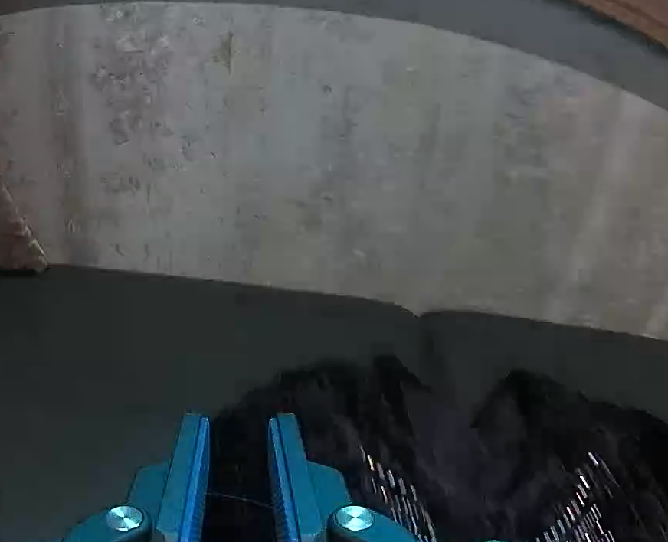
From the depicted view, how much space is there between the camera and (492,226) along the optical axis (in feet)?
1.39

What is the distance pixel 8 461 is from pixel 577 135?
0.50 meters

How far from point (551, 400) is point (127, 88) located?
39.8cm

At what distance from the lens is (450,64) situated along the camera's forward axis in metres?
0.34

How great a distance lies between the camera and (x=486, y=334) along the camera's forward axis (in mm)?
385

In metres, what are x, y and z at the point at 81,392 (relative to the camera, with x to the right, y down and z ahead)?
(-0.157, 0.077, 0.259)

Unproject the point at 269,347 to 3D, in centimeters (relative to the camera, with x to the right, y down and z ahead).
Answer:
(-4.5, 5.4, 32.8)

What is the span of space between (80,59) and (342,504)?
1.143 feet

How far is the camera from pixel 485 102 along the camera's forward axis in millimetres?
358

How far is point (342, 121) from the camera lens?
354mm

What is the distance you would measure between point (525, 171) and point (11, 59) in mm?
443

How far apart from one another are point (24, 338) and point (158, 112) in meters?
0.20

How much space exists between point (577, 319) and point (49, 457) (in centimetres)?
51.8

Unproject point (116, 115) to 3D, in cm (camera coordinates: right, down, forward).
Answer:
(-16.3, -12.4, 32.4)

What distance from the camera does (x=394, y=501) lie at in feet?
0.77

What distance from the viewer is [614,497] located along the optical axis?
256mm

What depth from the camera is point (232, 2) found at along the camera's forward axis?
290mm

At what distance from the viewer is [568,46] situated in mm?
332
